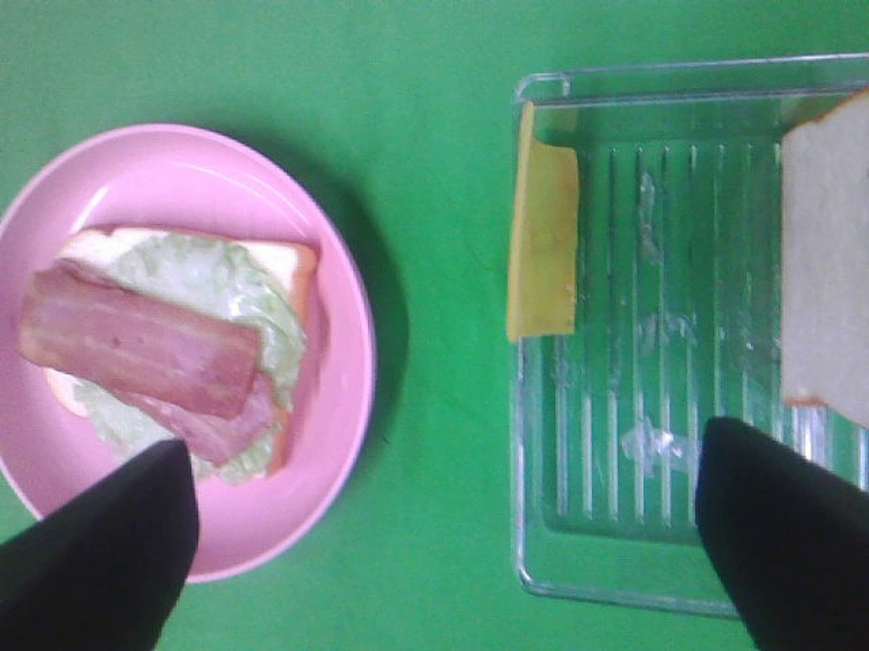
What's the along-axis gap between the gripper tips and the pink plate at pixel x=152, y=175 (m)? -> 0.238 metres
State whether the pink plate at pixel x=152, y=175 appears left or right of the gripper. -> left
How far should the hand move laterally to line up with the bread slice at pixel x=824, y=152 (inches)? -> right: 5.5 inches
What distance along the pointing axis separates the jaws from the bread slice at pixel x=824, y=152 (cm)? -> 13.8 centimetres
